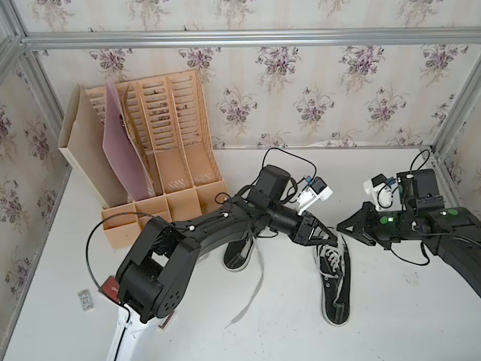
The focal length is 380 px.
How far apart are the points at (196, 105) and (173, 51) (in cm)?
16.9
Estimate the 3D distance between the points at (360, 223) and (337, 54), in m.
0.521
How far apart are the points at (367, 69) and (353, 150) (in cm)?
27.9
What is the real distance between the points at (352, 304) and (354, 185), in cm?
28.8
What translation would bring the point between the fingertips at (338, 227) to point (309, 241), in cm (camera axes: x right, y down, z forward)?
-6.8, 2.8, -2.1
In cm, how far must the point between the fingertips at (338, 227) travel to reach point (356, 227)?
9.7
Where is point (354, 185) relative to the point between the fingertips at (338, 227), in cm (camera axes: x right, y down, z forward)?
3.0, -9.3, -1.4
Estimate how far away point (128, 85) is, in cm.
99.2
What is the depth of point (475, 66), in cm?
104.3
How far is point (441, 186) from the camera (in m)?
1.170
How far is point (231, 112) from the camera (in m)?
1.173
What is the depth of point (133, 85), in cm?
100.9
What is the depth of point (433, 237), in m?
0.600
